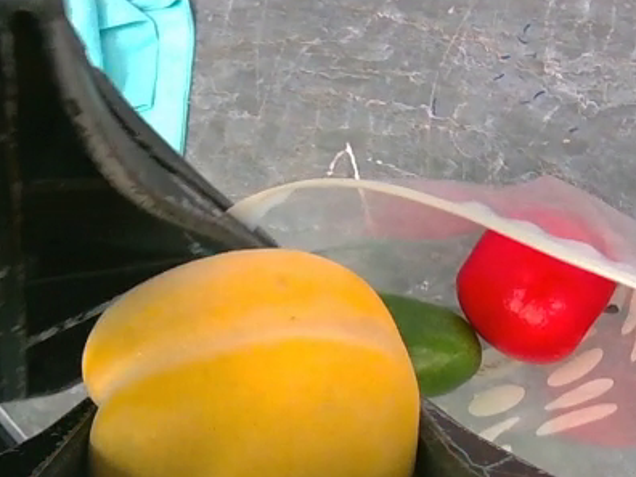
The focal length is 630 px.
**How wide is the red fruit located at <532, 297>, so I know how far to open the claw, in cm? Reply in plain English.**
The real width of the red fruit located at <532, 297> is roughly 6.9 cm.

**Which lies at a shorter distance from the camera: the red fruit located at <532, 297> or the yellow fruit located at <251, 413>? Reply in plain English.**
Between the red fruit located at <532, 297> and the yellow fruit located at <251, 413>, the lens is nearest to the yellow fruit.

